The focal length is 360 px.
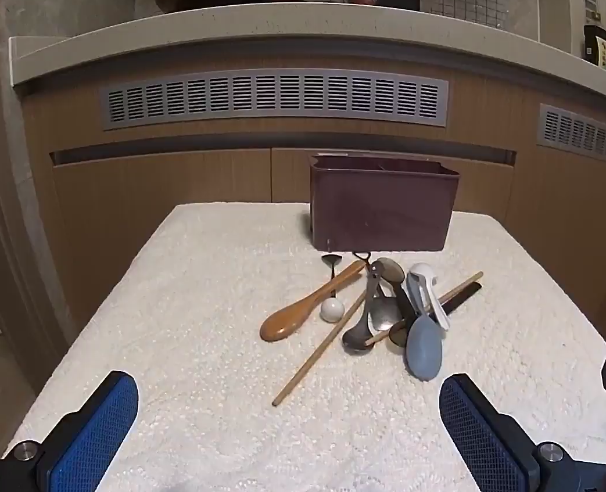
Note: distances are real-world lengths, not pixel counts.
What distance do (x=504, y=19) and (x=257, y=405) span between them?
132.1 centimetres

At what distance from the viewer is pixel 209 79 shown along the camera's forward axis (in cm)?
51.6

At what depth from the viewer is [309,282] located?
14.94 inches

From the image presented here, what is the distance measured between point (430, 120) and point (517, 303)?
33.5 centimetres

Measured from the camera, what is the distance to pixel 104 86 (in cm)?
51.0

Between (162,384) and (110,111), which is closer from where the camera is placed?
(162,384)

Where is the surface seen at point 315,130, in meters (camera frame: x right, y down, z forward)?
(0.021, -0.185, 0.554)

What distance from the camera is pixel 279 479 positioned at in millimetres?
179

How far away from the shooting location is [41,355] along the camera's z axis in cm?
62.3

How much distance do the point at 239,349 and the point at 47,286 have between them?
0.614 meters

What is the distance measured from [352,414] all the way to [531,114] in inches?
23.72

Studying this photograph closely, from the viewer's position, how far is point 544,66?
0.458 meters

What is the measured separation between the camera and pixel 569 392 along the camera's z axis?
22.4 centimetres

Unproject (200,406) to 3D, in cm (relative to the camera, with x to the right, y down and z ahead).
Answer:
(-7.2, 11.3, 22.6)

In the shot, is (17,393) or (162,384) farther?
(17,393)

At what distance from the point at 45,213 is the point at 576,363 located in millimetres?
900

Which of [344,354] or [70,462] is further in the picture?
[344,354]

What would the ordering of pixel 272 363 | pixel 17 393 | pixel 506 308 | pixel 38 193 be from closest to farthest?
pixel 272 363 < pixel 506 308 < pixel 38 193 < pixel 17 393

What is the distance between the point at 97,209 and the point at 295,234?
41.2cm

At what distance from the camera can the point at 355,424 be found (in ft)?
0.714

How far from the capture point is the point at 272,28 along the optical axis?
46.1 centimetres

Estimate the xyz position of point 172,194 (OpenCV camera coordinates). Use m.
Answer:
(-0.230, -0.093, 0.600)

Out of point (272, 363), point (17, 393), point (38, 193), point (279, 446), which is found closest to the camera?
point (279, 446)
